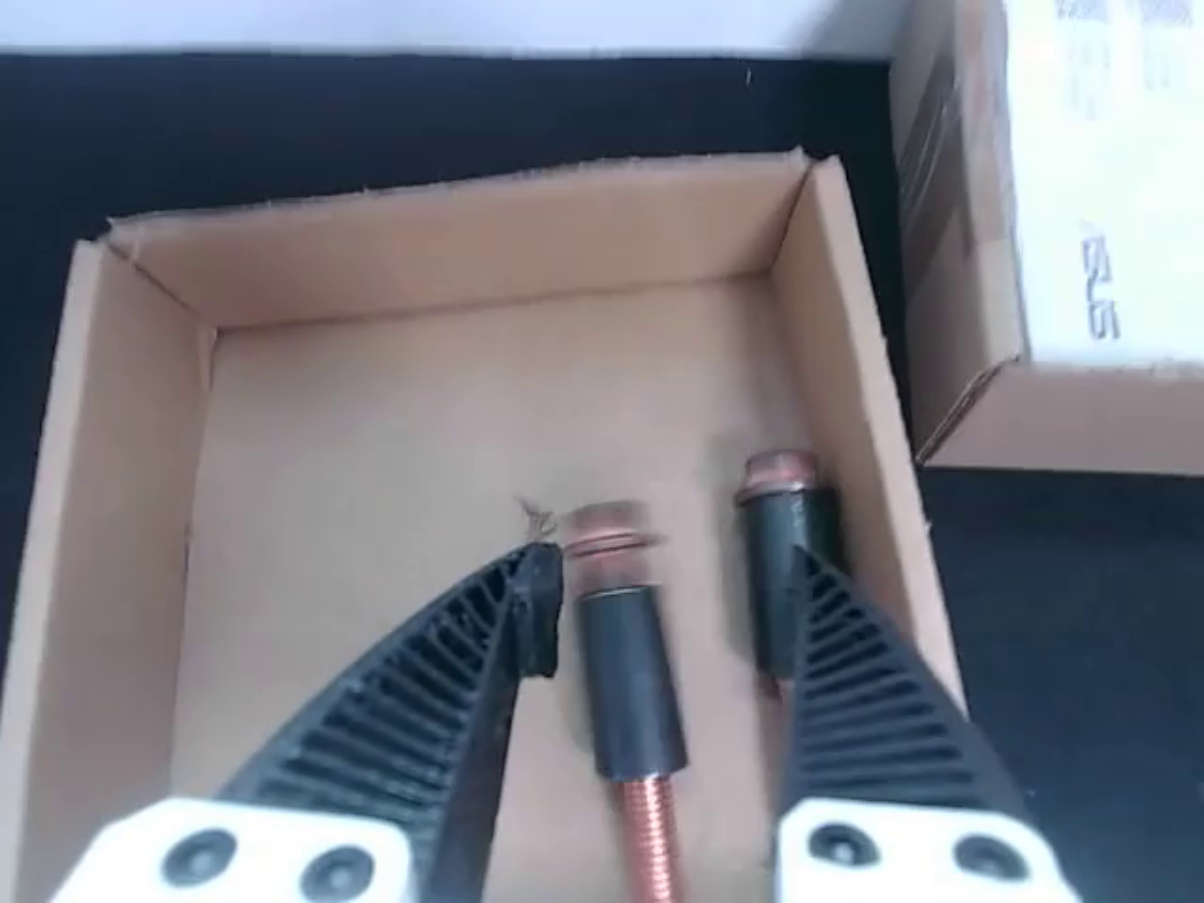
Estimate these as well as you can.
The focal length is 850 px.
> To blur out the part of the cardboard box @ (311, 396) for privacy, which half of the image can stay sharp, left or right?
right
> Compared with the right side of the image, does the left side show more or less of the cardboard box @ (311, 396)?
more
